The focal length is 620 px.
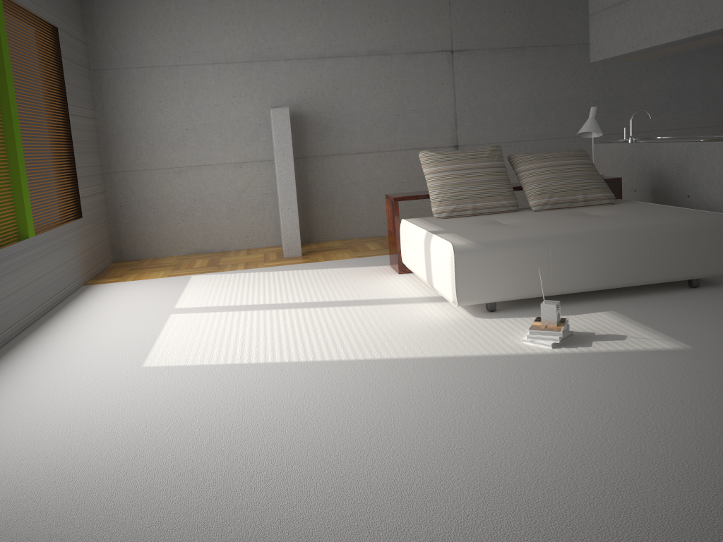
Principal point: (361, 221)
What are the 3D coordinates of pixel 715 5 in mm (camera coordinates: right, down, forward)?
(3028, -1840, 5337)

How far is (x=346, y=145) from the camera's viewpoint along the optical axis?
26.1 ft

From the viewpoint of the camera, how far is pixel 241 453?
2580 mm

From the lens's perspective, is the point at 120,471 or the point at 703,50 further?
the point at 703,50

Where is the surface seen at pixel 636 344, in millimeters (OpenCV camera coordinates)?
(1547, 692, 3510)

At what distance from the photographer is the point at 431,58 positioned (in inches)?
315

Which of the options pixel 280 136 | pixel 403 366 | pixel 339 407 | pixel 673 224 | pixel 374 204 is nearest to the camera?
pixel 339 407

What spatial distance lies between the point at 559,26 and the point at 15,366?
7315mm

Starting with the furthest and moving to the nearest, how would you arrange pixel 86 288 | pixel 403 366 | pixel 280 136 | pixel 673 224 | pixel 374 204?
pixel 374 204 > pixel 280 136 > pixel 86 288 > pixel 673 224 > pixel 403 366

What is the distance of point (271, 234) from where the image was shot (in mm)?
7939

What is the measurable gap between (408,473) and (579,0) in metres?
7.54

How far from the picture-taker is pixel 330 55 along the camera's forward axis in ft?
25.6

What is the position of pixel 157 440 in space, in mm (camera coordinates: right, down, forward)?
(-898, 968, 2750)

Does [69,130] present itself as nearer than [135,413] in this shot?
No

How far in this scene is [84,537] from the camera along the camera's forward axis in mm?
2081

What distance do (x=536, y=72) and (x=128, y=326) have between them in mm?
6066

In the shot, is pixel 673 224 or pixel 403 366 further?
pixel 673 224

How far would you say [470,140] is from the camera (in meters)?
8.21

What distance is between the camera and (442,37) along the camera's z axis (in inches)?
315

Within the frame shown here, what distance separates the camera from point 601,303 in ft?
14.3

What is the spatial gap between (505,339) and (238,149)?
4924mm

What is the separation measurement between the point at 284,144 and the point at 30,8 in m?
2.70

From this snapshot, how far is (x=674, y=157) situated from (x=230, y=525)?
552 centimetres
